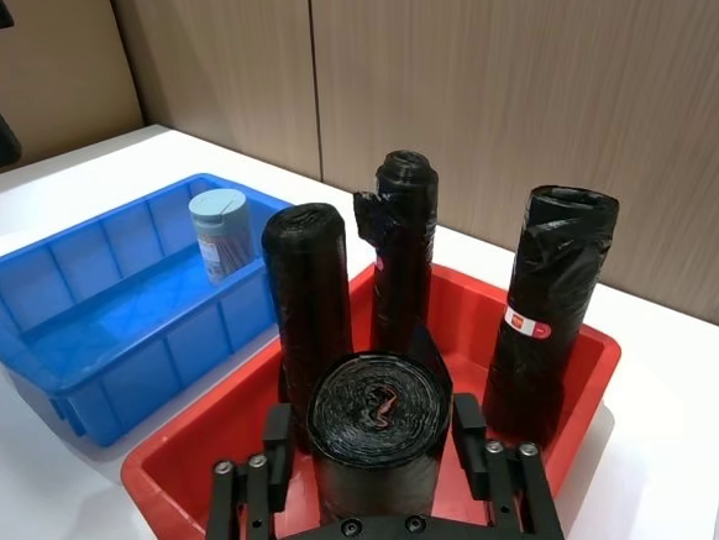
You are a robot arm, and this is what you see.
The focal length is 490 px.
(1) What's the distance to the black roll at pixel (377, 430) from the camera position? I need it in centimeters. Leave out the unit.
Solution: 14.4
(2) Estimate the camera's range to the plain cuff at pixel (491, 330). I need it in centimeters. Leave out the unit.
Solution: Not in frame
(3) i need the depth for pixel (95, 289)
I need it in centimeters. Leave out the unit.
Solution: 43.9
